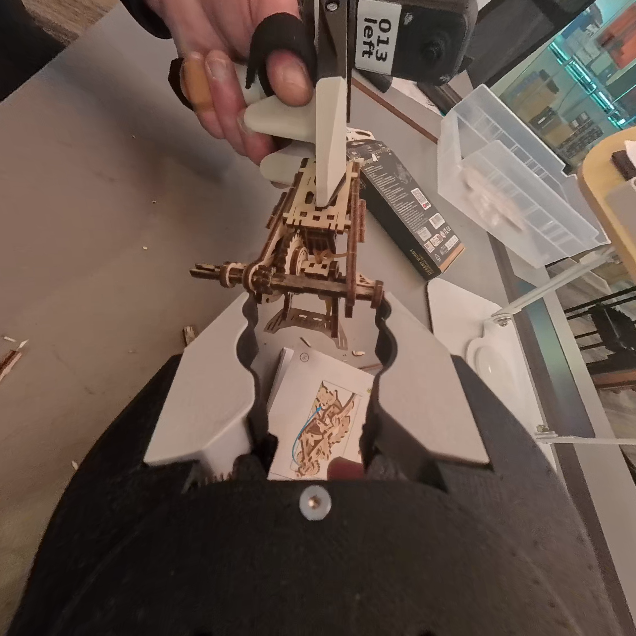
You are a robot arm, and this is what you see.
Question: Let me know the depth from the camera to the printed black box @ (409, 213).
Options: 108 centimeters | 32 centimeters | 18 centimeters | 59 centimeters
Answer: 32 centimeters

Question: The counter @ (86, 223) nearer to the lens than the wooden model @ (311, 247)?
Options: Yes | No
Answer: No

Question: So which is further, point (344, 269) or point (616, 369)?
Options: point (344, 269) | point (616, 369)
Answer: point (616, 369)

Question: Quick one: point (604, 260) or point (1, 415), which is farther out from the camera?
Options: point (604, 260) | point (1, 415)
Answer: point (604, 260)

